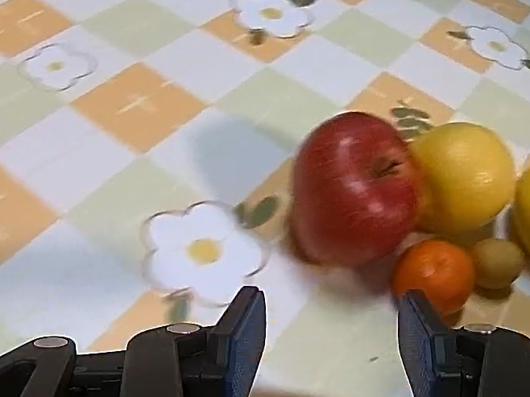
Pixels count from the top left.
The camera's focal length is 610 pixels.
Operator: What's the depth to the red apple (centimeters)? Round it. Return JSON.
Robot: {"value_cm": 24}
Operator: Estimate depth: the small round brownish fruit near 498,261. Use centimeters. Round it. Return JSON.
Robot: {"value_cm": 27}
Operator: Looking at the red apple, how wide is it (centimeters)? Round it. Return JSON.
Robot: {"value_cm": 5}
Operator: How far does the small orange lie from the point of view of this shot (centimeters)? Round it. Return JSON.
Robot: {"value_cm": 25}
